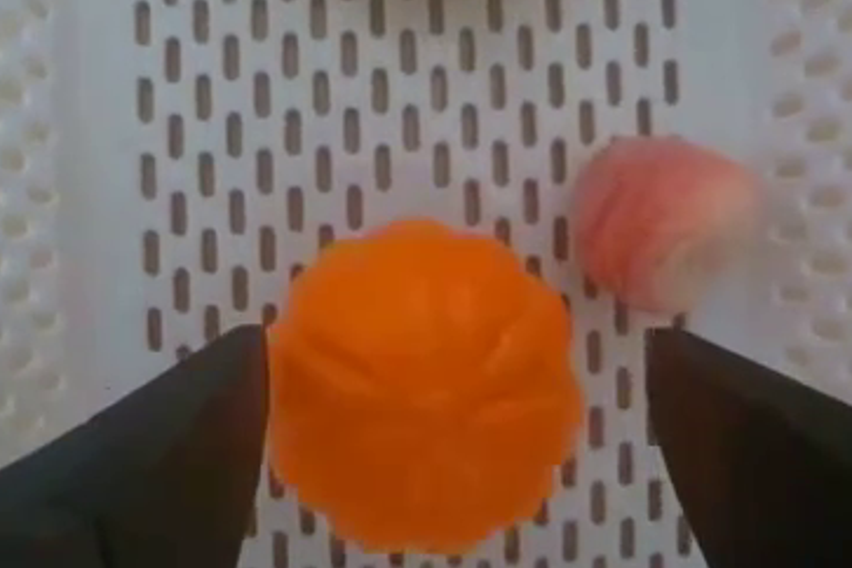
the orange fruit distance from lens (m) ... 0.111
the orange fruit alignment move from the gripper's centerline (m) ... 0.003 left, 0.002 down
